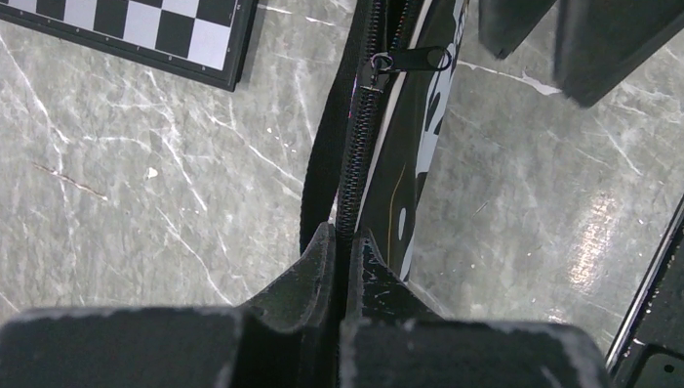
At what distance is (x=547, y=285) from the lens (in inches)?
12.63

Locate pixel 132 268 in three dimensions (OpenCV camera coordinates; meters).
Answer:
(-0.217, 0.077, 0.451)

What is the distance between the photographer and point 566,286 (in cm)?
31.7

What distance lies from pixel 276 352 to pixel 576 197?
31.8 cm

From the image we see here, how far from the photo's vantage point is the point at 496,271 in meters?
0.332

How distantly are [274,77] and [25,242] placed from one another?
359mm

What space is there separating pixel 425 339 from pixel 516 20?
13.9cm

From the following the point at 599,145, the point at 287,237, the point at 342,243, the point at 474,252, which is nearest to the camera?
the point at 342,243

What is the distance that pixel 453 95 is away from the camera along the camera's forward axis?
32.3 cm

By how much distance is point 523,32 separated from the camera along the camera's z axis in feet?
0.467

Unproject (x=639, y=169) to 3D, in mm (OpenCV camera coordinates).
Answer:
(215, -17, 289)

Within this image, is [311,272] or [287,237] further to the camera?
[287,237]

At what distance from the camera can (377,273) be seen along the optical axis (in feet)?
0.322

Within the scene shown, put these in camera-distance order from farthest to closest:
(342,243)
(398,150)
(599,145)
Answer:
(599,145) > (398,150) > (342,243)

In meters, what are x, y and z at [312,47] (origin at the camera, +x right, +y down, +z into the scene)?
(-0.024, -0.124, 0.355)

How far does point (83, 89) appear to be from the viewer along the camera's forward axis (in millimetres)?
438

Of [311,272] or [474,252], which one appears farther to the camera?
[474,252]

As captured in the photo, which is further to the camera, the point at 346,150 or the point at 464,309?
the point at 464,309

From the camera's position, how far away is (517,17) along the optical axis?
0.457 ft

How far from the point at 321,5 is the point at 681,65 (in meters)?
0.271

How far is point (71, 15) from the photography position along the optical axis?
405 mm

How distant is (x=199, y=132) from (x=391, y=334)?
0.399 metres

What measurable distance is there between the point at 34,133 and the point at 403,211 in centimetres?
46.0
